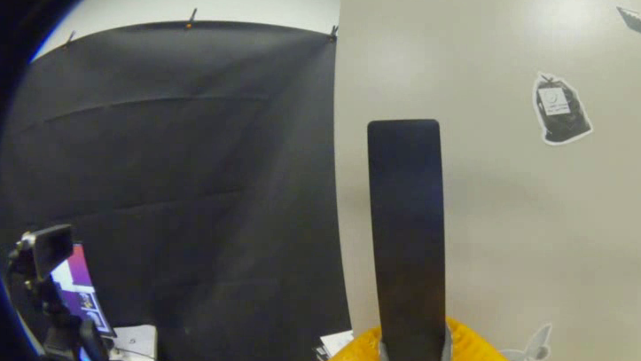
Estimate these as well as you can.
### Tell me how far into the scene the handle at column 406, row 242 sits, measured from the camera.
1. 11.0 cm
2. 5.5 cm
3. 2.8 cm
1. 11.0 cm

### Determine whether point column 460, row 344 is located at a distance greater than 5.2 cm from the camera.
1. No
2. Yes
2. Yes

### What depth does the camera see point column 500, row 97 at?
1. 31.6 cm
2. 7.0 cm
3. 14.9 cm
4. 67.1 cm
3. 14.9 cm

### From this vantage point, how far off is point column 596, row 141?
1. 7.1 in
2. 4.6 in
2. 4.6 in

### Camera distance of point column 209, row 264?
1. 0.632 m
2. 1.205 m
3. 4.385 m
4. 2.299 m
1. 0.632 m

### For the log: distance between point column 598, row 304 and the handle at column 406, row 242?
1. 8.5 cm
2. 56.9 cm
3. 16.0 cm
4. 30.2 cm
3. 16.0 cm

